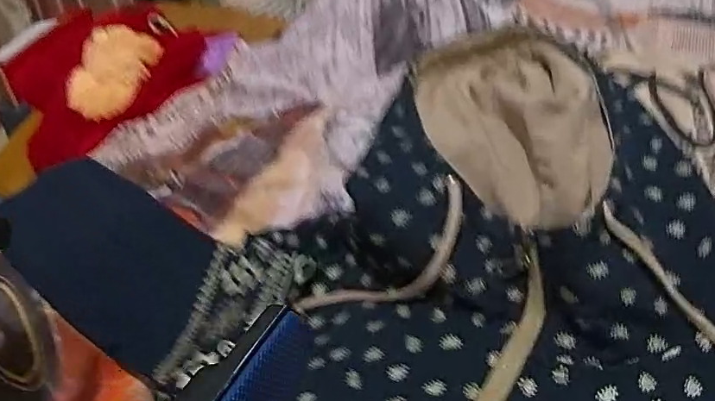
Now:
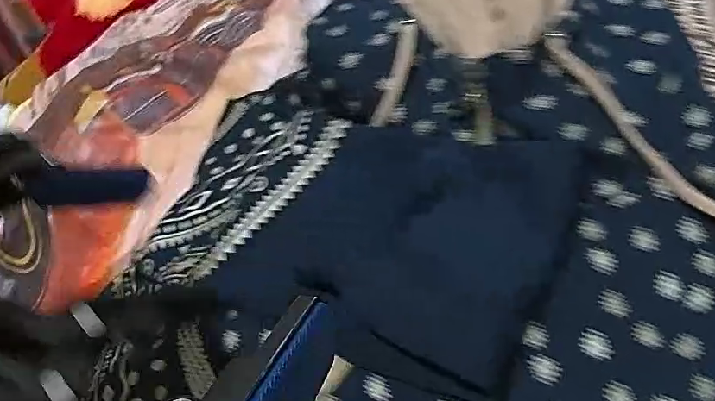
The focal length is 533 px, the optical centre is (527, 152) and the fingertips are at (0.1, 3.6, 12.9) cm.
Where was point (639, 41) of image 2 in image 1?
[674, 206]
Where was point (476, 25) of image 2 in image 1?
[523, 189]
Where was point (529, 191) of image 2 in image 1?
[597, 352]
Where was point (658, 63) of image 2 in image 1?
[689, 225]
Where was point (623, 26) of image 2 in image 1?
[656, 189]
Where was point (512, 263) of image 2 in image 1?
out of view
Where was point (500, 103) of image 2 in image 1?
[558, 268]
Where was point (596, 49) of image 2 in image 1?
[637, 215]
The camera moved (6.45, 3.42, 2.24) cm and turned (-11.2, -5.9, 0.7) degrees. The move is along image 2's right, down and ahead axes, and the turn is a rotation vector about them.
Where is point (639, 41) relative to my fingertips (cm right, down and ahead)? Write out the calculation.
Match in image 1: (674, 206)
Lens distortion: small
Corrected for the turn = (674, 206) rotated by (11.2, 5.9, -0.7) degrees = (735, 99)
Parallax in x = 735 - 639 = 96 px
Pixels from centre = 735 - 527 = 208 px
Depth = (focal length · move right - pixels from centre · move ahead) / parallax = (533 · 6.45 - 208 · 2.24) / 96 = (3437.85 - 465.92) / 96 = 2971.93 / 96 = 31.0 cm
Right of the camera ≈ 6.7 cm
Down from the camera ≈ -6.6 cm
From the fingertips = (right, down, depth) - fingertips = (6.7, -6.6, 31.0) - (0.1, 3.6, 12.9) = (6.6, -10.2, 18.1) cm
Between the fingers? no
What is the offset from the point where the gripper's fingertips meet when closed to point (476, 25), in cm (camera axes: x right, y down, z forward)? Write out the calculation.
Match in image 1: (523, 189)
Lens distortion: small
Corrected for the turn = (523, 189) rotated by (11.2, 5.9, -0.7) degrees = (578, 84)
Parallax in x = 578 - 476 = 102 px
Pixels from centre = 578 - 527 = 51 px
Depth = (focal length · move right - pixels from centre · move ahead) / parallax = (533 · 6.45 - 51 · 2.24) / 102 = (3437.85 - 114.24) / 102 = 3323.61 / 102 = 32.6 cm
Right of the camera ≈ -3.2 cm
Down from the camera ≈ -7.9 cm
From the fingertips = (right, down, depth) - fingertips = (-3.2, -7.9, 32.6) - (0.1, 3.6, 12.9) = (-3.3, -11.5, 19.7) cm
Between the fingers? no
